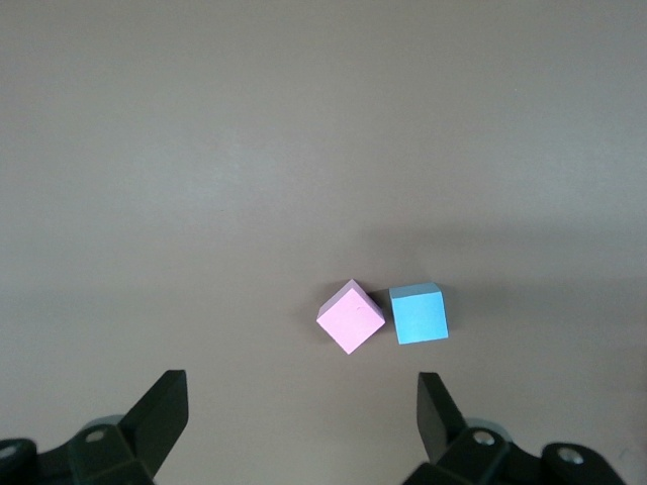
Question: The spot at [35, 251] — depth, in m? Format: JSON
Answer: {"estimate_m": 0.568}

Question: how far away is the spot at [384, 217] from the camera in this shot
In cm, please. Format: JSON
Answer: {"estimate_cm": 53.1}

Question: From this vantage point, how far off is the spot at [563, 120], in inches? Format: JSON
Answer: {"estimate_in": 19.8}

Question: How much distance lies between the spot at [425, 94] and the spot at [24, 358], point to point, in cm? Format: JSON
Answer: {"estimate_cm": 69.6}

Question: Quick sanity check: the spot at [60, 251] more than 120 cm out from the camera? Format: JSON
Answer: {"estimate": false}

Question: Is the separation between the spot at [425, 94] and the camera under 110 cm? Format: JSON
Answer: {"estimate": true}

